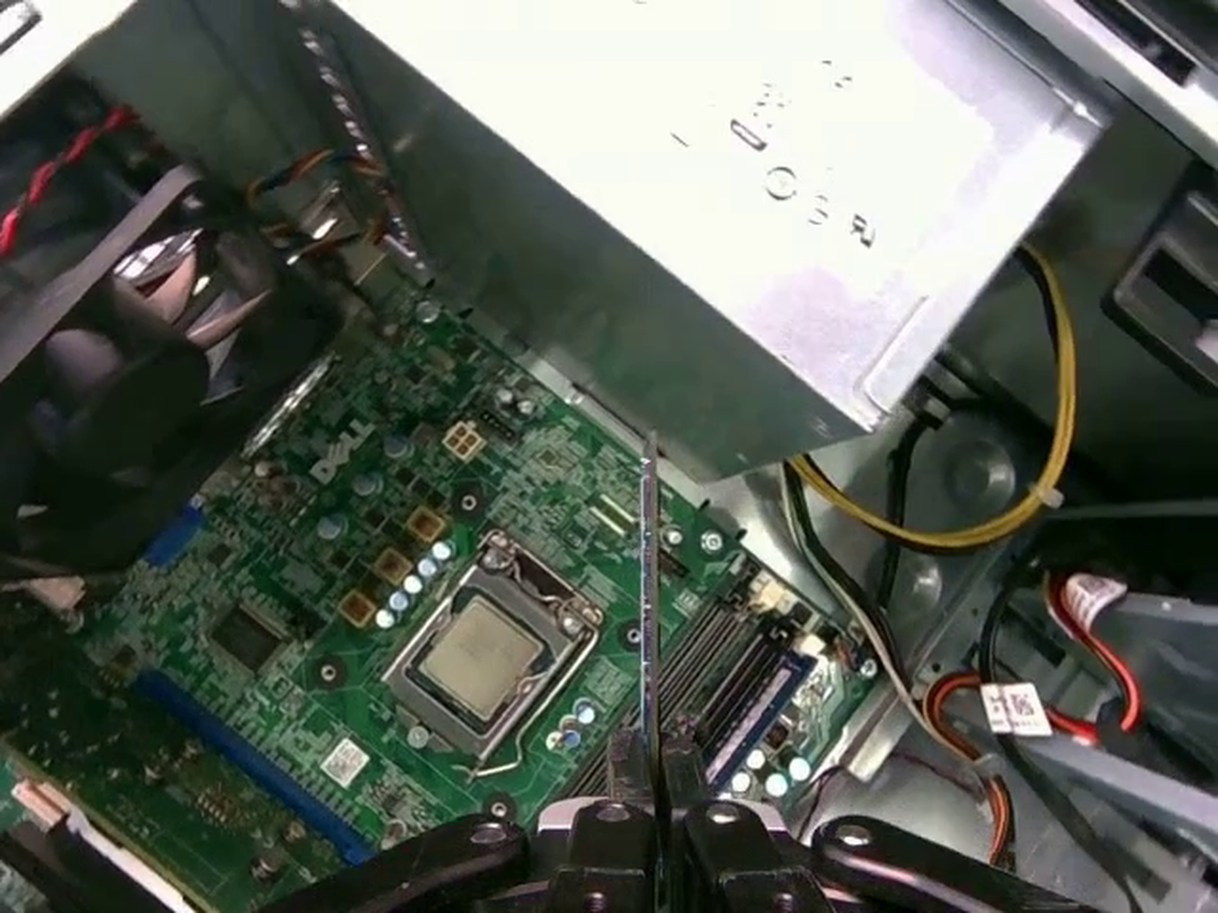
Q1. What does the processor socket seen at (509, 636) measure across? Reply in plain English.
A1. The width of the processor socket seen at (509, 636) is 6.8 cm.

